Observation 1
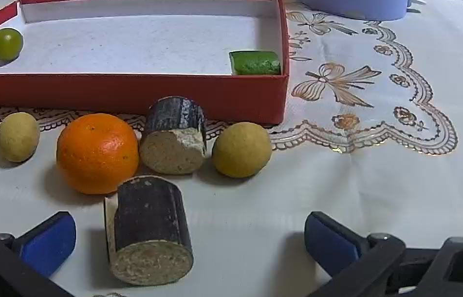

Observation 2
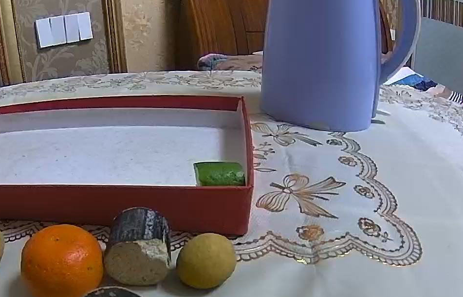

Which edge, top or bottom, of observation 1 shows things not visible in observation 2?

bottom

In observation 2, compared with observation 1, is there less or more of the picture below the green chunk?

less

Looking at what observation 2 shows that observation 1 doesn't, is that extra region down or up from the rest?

up

